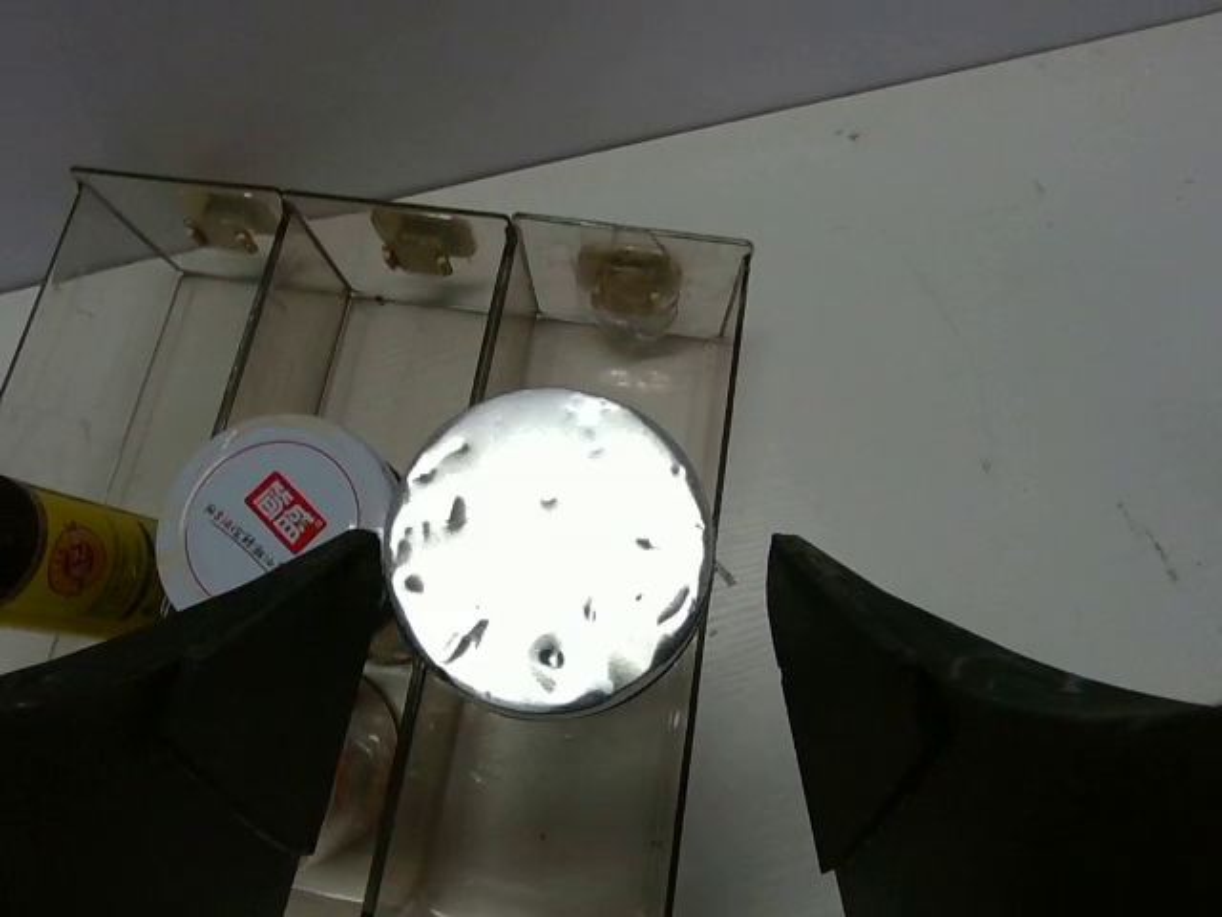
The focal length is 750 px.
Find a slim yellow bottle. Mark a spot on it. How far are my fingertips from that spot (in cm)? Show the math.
Where the fingertips would meet: pixel (569, 550), depth ≈ 14.9 cm
Slim yellow bottle: pixel (79, 568), depth ≈ 19.7 cm
Forward = object depth - fingertip depth = 19.7 - 14.9 = 4.8 cm
Right of the fingertips ≈ -13.2 cm
Down from the fingertips ≈ 1.0 cm
Distance = √(forward² + right² + down²) = √(4.8² + (-13.2)² + 1.0²) = 14.1 cm
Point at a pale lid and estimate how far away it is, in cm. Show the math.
Pixel: (281, 482)
Opposite edges: (156, 537), (373, 452)
Span in the image = √((373 - 156)² + (537 - 452)²) = 233 px
Actual span ≈ 5.8 cm
Distance = focal length × actual span / span in the image = 750 × 5.8 / 233 = 18.7 cm
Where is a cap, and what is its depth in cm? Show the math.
Pixel: (548, 543)
Opposite edges: (386, 553), (711, 553)
Span in the image = 711 - 386 = 325 px
Actual span ≈ 5.4 cm
Distance = focal length × actual span / span in the image = 750 × 5.4 / 325 = 12.5 cm
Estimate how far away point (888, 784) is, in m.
0.086
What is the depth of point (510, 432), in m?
0.132
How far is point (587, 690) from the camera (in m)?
0.117
